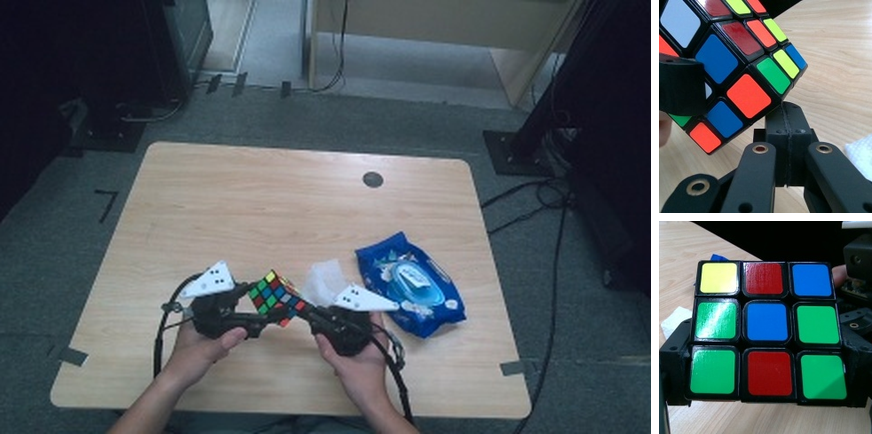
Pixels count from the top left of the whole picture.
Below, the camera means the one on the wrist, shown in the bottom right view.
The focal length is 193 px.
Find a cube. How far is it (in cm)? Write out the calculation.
Pixel: (765, 329)
Edge pixels: (691, 331), (840, 334)
Size in the image = sqrt((840 - 691)^2 + (334 - 331)^2) = 149 px
True size ≈ 6.1 cm
Distance from the camera = focal length * true size / size in the image = 193 * 6.1 / 149 = 7.9 cm
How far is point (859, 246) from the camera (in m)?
0.157
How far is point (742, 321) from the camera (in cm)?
8.2
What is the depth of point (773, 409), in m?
0.208
